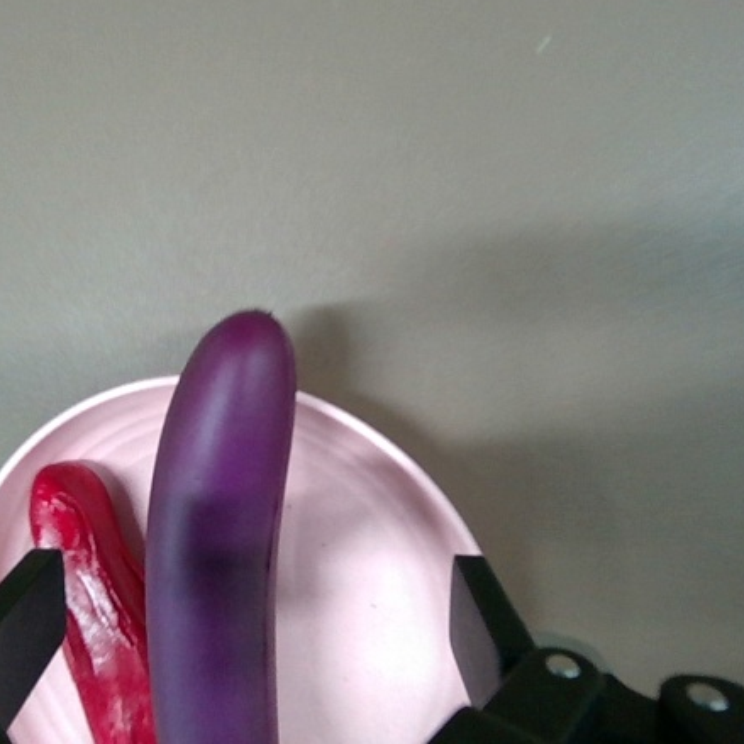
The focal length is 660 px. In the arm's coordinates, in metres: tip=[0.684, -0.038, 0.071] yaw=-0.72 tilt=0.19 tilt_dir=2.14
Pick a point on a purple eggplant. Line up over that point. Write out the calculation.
Purple eggplant: at (219, 522)
Where the gripper would land: (274, 567)
Offset right in the image ≈ -0.010 m
Offset up in the image ≈ 0.016 m
Image right, in the arm's axes = (cos(yaw), sin(yaw)) = (cos(-0.72), sin(-0.72)) = (0.752, -0.659)
Image up, in the arm's axes = (-sin(yaw), cos(yaw)) = (0.659, 0.752)
Move = offset right × image right + offset up × image up = -0.010 × (0.752, -0.659) + 0.016 × (0.659, 0.752) = (0.003, 0.019) m
New position = tip + move = (0.684, -0.038) + (0.003, 0.019) = (0.687, -0.019) m
Distance to move = √(0.003² + 0.019²) = 0.019 m
Lined up to begin with (within 0.02 m)? 0.019 < 0.02, so yes
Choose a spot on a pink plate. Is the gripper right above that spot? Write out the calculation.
Pink plate: at (380, 558)
Where the gripper would land: (274, 567)
Offset right in the image ≈ 0.026 m
Offset up in the image ≈ -0.016 m
Image right, in the arm's axes = (cos(yaw), sin(yaw)) = (cos(-0.72), sin(-0.72)) = (0.752, -0.659)
Image up, in the arm's axes = (-sin(yaw), cos(yaw)) = (0.659, 0.752)
Move = offset right × image right + offset up × image up = 0.026 × (0.752, -0.659) + (-0.016) × (0.659, 0.752) = (0.009, -0.029) m
New position = tip + move = (0.684, -0.038) + (0.009, -0.029) = (0.693, -0.067) m
Distance to move = √(0.009² + (-0.029)²) = 0.030 m
Lined up (within 0.02 m)? 0.030 ≥ 0.02, so no
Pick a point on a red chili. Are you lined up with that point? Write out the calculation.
Red chili: at (92, 599)
Where the gripper would land: (274, 567)
Offset right in the image ≈ -0.069 m
Offset up in the image ≈ -0.025 m
Image right, in the arm's axes = (cos(yaw), sin(yaw)) = (cos(-0.72), sin(-0.72)) = (0.752, -0.659)
Image up, in the arm's axes = (-sin(yaw), cos(yaw)) = (0.659, 0.752)
Move = offset right × image right + offset up × image up = -0.069 × (0.752, -0.659) + (-0.025) × (0.659, 0.752) = (-0.068, 0.027) m
New position = tip + move = (0.684, -0.038) + (-0.068, 0.027) = (0.616, -0.011) m
Distance to move = √((-0.068)² + 0.027²) = 0.073 m
Lined up (within 0.02 m)? 0.073 ≥ 0.02, so no
